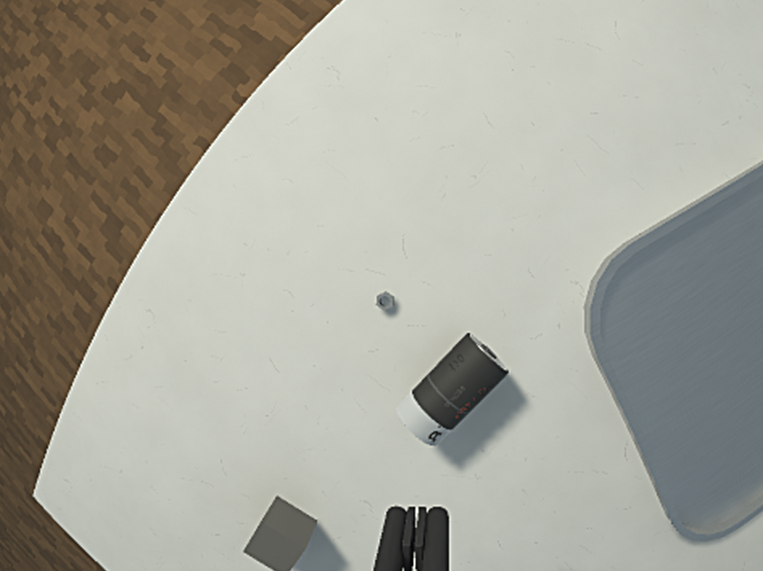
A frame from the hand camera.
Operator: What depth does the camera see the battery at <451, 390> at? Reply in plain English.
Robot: The camera's distance to the battery at <451, 390> comes out to 9.7 inches.
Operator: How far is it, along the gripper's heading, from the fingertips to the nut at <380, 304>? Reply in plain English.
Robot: The remaining forward travel before the fingers are even with the nut at <380, 304> is 5.3 inches.
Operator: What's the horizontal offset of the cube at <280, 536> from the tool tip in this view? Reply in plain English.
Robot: Seen from the wrist camera, the cube at <280, 536> is offset from the fingertips by 3.8 inches left.
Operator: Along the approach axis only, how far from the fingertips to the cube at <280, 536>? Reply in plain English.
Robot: The along-axis distance from the fingertips to the cube at <280, 536> works out to 4.3 inches.
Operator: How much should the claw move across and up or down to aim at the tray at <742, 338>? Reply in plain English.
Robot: The planar move that aligns the end effector with the tray at <742, 338> is 8.5 inches right and 1.5 inches up.
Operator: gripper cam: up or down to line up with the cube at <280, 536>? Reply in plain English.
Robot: As shown by the wrist cam, the gripper reaches the cube at <280, 536> in aim by moving down.
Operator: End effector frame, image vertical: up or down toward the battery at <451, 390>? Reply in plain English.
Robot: For pointing at the battery at <451, 390>, the required shift in the wrist image is up.
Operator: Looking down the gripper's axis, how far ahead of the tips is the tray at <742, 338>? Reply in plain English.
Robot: The approach-axis offset between the TCP and the tray at <742, 338> is 5.5 inches.
